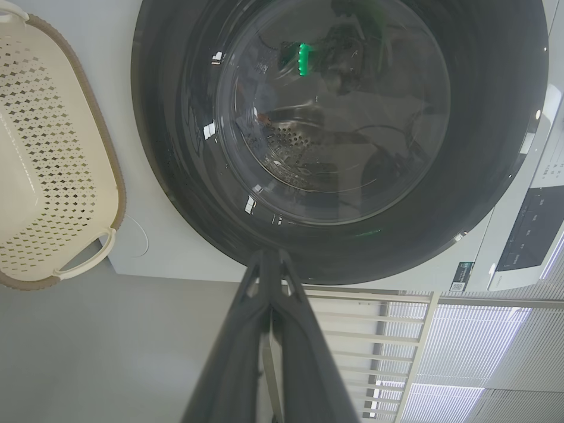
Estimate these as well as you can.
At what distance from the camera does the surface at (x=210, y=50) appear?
It's 32.3 cm away.
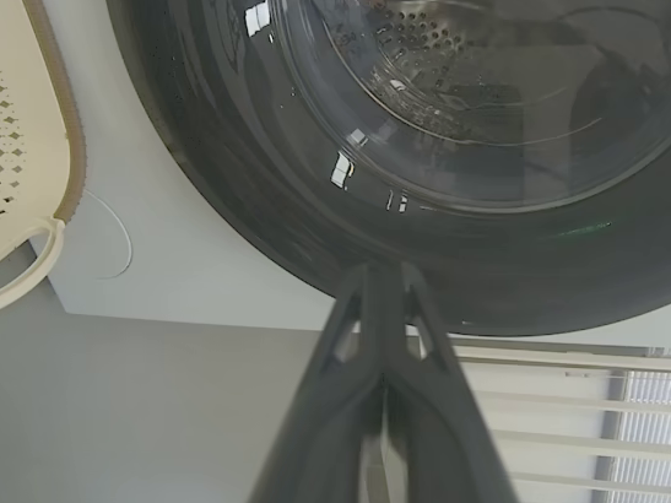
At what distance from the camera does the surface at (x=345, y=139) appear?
It's 41.0 cm away.
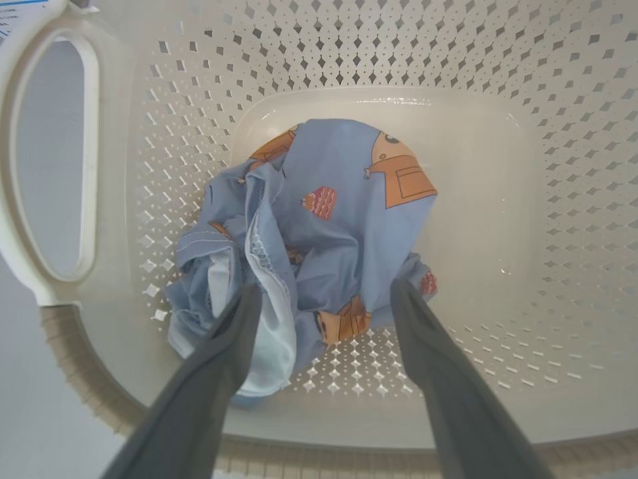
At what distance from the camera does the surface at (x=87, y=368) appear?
It's 14.0 cm away.
